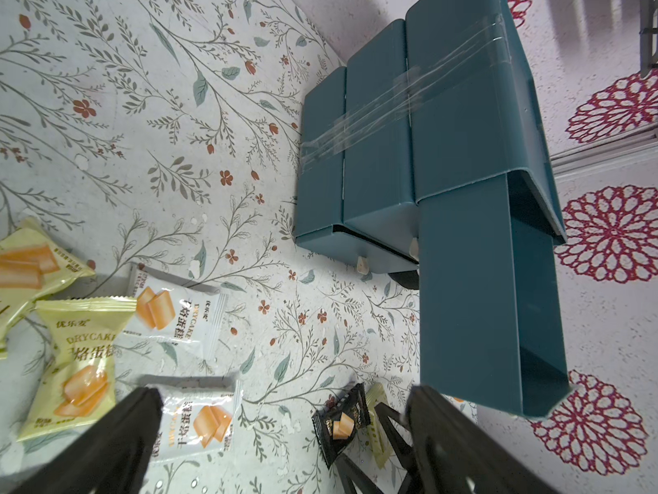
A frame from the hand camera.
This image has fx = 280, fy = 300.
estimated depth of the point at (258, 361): 10.7 inches.
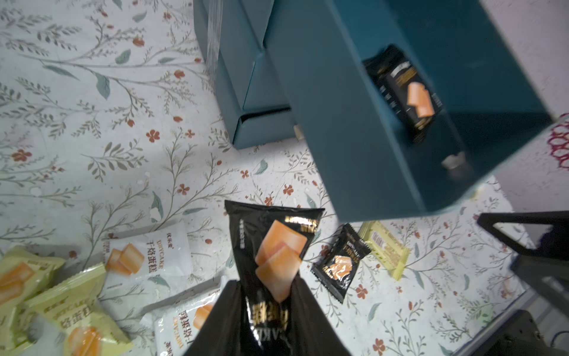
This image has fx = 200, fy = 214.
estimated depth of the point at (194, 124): 11.1 inches.
